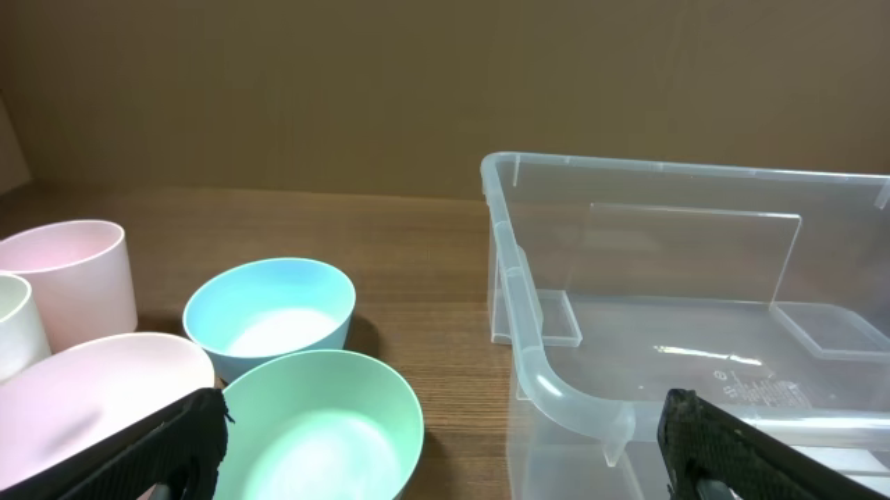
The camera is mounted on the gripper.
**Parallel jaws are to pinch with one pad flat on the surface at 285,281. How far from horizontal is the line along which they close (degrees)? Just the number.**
15

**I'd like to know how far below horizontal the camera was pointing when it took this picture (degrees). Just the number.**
30

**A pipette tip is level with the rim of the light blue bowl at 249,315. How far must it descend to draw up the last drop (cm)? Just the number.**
4

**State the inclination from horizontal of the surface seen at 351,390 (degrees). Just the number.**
75

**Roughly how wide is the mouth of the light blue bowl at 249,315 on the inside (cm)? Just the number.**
12

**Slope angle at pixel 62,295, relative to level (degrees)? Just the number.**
86

